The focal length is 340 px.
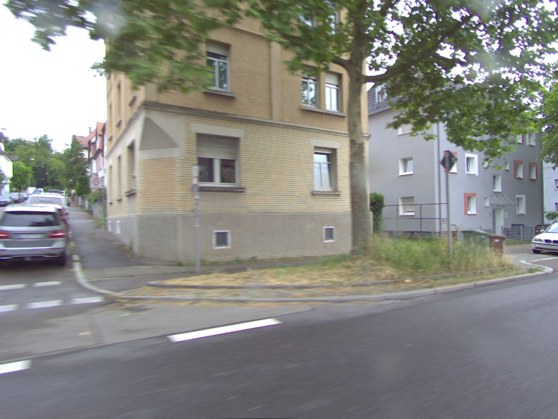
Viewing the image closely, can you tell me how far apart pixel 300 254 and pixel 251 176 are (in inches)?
140

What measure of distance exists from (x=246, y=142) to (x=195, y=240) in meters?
3.92

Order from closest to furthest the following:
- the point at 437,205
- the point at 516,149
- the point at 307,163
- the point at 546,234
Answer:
the point at 307,163, the point at 546,234, the point at 437,205, the point at 516,149

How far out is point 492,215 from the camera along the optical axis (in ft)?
94.2

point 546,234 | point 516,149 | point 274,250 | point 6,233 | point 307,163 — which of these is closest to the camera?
point 6,233

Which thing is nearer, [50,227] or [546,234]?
[50,227]

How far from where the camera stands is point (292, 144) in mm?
13779

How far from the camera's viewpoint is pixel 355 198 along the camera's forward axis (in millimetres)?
8669

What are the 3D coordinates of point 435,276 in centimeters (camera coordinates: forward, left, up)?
(782, -346, -143)

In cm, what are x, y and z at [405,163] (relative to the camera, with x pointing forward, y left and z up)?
(2601, -932, 324)

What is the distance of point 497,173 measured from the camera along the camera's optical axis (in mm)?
28317

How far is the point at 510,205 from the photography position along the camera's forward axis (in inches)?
1153

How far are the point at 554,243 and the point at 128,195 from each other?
1782 cm

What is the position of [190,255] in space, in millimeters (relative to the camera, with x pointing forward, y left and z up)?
(11297, 2949, -1454)

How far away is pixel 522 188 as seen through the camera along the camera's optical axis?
3057 cm

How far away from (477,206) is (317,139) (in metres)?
18.1

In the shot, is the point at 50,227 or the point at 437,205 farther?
the point at 437,205

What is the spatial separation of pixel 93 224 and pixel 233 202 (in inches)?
484

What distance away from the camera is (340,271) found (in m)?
7.31

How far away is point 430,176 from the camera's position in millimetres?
23701

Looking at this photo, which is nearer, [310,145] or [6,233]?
[6,233]

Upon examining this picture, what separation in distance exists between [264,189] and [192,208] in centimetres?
296

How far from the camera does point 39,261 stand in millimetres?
10370
